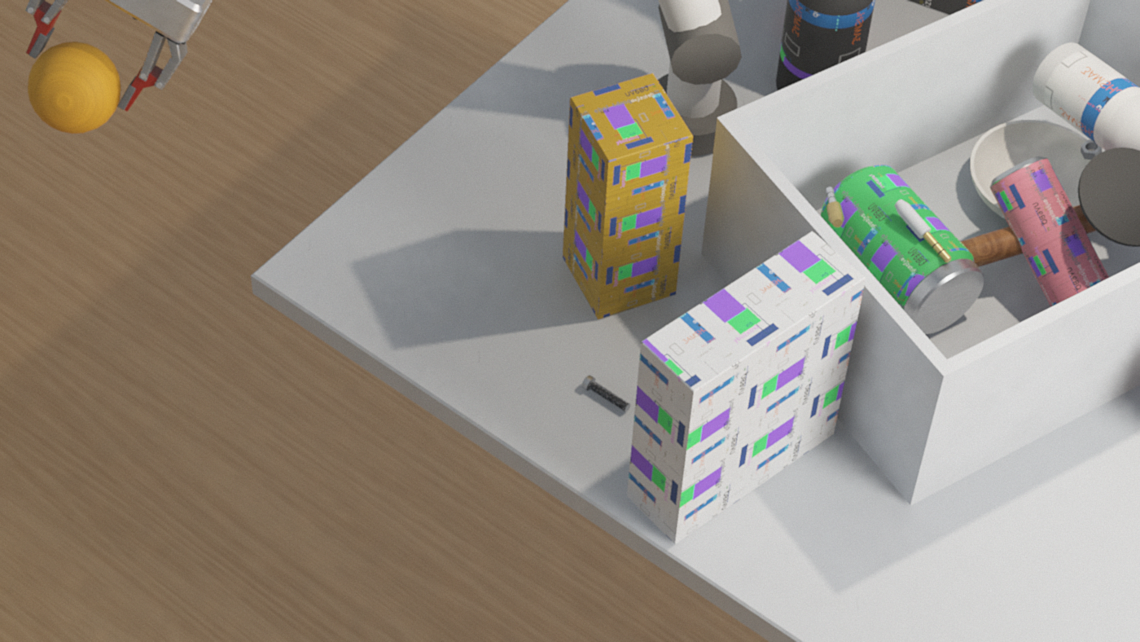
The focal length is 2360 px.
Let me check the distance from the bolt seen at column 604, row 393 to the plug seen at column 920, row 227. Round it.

Roughly 0.3 meters.

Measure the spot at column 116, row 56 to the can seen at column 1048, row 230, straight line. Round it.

Roughly 1.8 meters.

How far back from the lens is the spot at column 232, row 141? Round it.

Roughly 3.3 meters.

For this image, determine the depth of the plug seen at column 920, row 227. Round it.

Roughly 1.9 meters.

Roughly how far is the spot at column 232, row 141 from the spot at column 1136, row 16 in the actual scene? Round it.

Roughly 1.6 meters.

